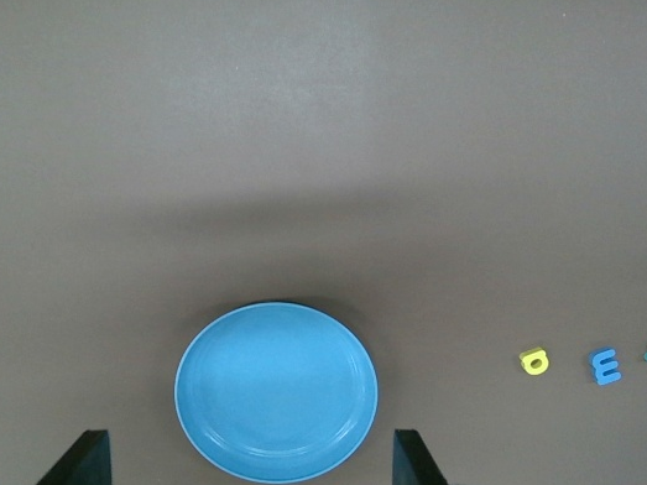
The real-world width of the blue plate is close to 19.7 cm.
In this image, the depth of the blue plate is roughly 48.5 cm.
